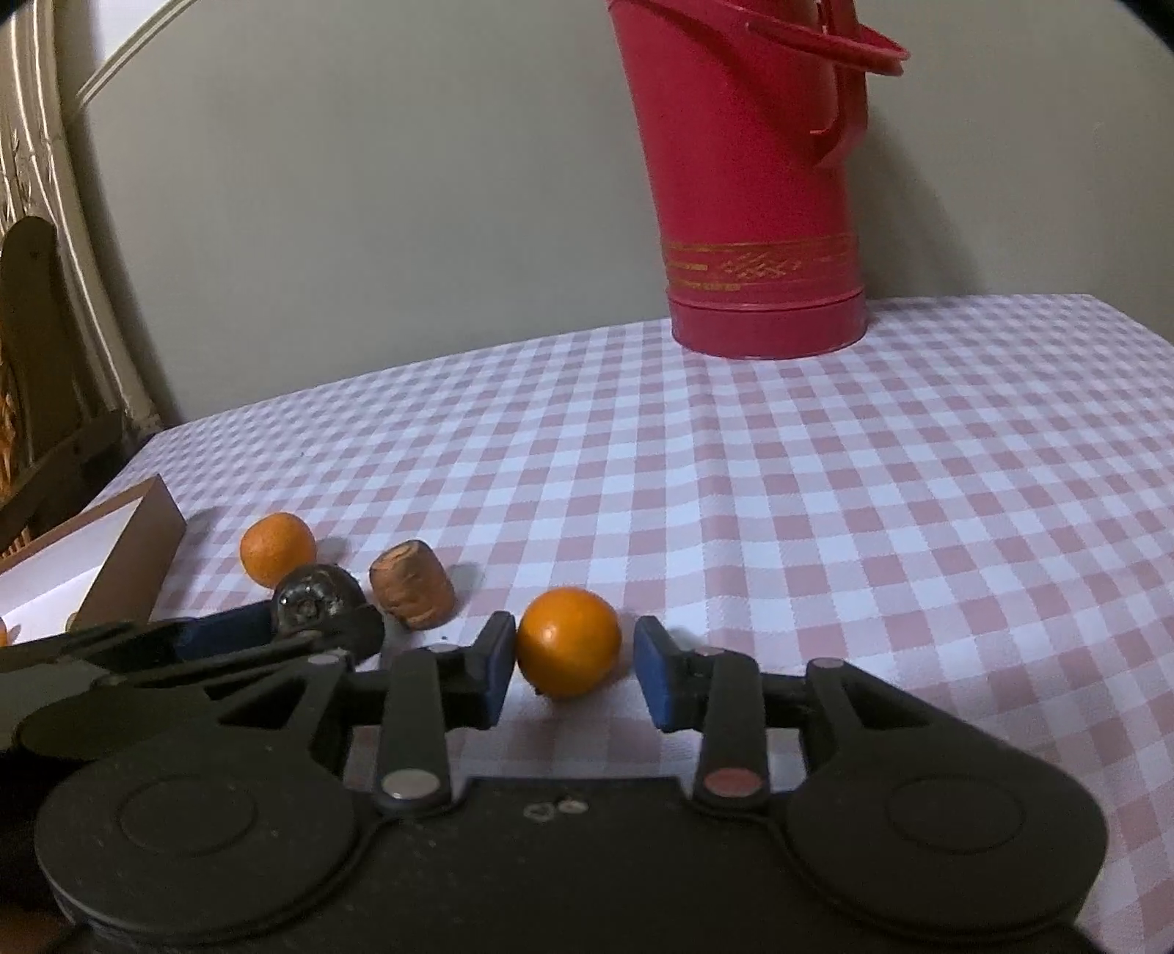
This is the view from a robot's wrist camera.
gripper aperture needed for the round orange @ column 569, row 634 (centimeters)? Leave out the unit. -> 2.7
